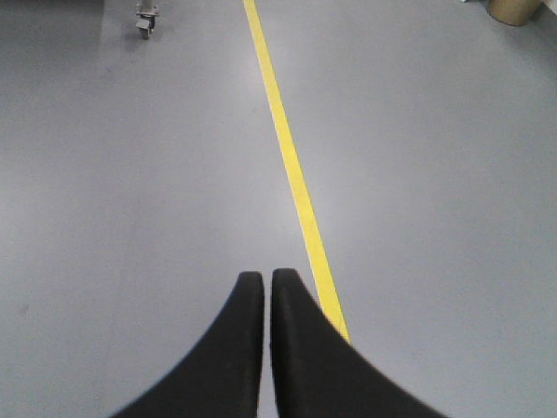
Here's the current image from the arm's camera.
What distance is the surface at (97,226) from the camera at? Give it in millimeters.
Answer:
1284 mm, roughly.
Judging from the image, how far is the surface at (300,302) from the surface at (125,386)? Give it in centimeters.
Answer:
108.0 cm
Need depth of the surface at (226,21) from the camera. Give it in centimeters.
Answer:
Around 207.1 cm.
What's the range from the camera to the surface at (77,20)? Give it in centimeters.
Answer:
Looks like 186.2 cm.
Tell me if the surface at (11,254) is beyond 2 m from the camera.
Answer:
nope
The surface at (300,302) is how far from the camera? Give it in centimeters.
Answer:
Estimated at 9.8 cm.
